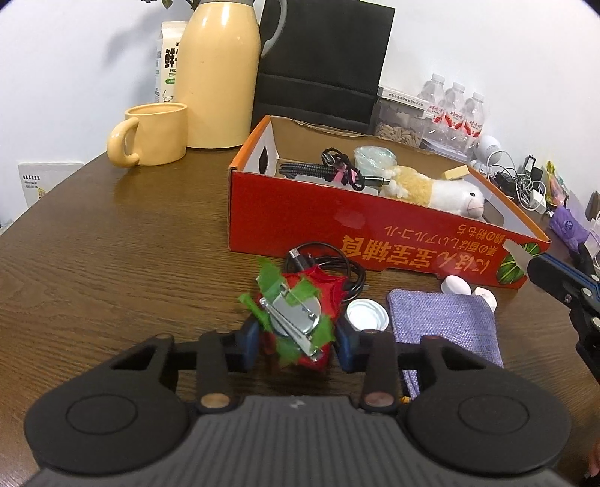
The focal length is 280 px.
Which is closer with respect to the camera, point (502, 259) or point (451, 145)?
point (502, 259)

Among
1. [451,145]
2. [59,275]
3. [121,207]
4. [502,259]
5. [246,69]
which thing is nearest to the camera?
[59,275]

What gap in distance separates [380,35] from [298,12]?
166 mm

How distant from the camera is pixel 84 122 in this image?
0.598 metres

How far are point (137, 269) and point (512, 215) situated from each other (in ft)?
1.351

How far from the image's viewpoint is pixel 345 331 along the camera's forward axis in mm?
116

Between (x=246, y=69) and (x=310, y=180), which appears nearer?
(x=310, y=180)

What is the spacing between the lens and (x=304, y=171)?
0.860 ft

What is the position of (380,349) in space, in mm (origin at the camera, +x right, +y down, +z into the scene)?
(28, 34, 89)

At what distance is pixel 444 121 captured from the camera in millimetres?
559

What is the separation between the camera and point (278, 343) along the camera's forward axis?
132mm

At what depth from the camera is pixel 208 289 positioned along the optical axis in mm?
190

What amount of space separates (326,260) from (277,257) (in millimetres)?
40

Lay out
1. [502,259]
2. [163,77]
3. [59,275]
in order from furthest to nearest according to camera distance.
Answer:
[163,77]
[502,259]
[59,275]

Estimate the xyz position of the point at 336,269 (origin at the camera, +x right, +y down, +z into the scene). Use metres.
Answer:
(0.030, 0.015, 0.223)

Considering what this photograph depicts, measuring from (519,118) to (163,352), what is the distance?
93.7 centimetres

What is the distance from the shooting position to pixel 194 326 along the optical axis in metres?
0.163

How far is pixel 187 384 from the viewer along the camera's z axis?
0.129 metres

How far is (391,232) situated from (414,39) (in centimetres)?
59.8

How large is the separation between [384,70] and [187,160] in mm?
501

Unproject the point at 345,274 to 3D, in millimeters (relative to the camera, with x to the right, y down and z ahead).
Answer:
(37, 20, 221)

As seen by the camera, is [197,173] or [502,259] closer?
[502,259]

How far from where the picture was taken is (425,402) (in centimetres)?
5.5
